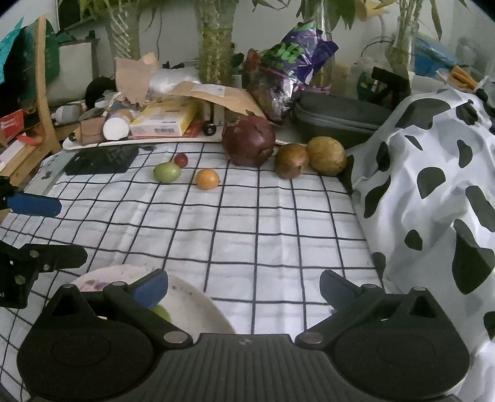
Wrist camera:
Suppose the green fruit at (165, 172) moved straight down the image without any sideways drift. Would it end up in the right half of the frame? Answer: no
Suppose the green fruit at (165, 172) gets bumped rightward in the photo. Does that move it toward the centre? Answer: yes
To spot the cow-print cloth at (420, 183) near the end of an edge-to-edge sweep of the photo, should the sweep begin at the right or left edge? Answer: left
